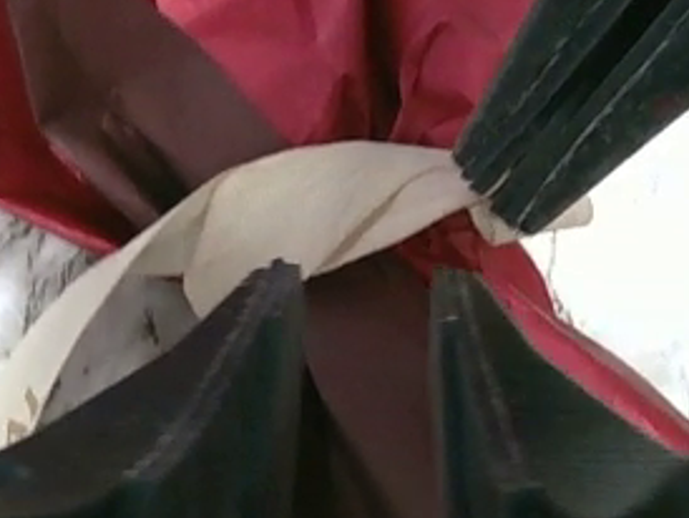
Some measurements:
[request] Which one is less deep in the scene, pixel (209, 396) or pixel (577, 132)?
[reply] pixel (209, 396)
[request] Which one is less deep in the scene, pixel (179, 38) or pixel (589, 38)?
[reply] pixel (589, 38)
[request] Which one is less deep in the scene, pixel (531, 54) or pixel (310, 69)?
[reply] pixel (531, 54)
